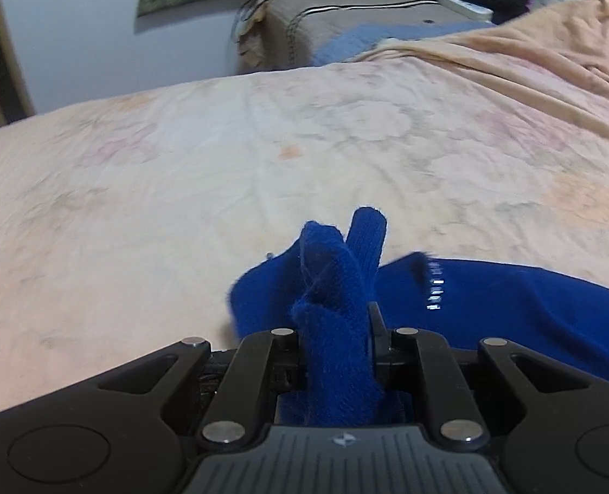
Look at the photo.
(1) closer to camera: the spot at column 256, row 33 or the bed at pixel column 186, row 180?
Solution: the bed at pixel column 186, row 180
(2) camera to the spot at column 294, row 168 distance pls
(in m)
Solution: 0.386 m
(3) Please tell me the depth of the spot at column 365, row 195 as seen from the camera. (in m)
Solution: 0.353 m
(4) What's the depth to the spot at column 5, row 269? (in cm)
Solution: 31.8 cm
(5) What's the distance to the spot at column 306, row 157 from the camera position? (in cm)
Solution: 39.6 cm
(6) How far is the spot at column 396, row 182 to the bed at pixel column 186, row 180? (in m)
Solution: 0.203 m
